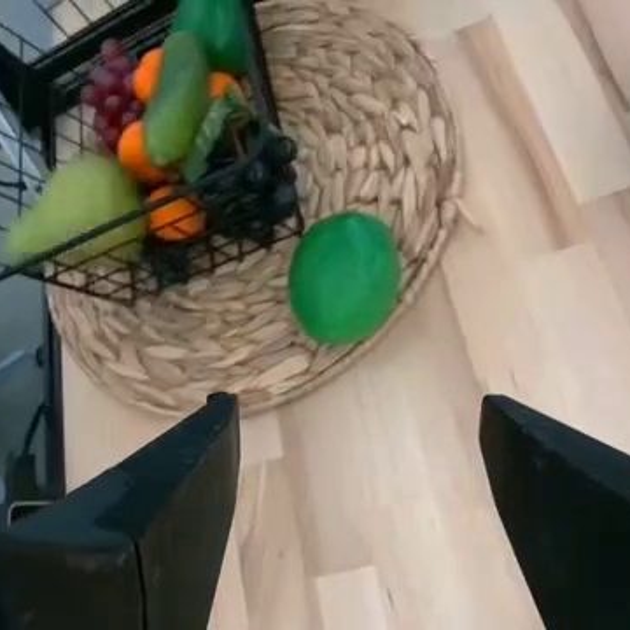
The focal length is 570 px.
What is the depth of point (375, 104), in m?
0.431
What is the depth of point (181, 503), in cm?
7.0
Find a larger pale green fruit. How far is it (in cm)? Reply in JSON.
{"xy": [343, 277], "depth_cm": 33.3}
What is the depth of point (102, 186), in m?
0.384
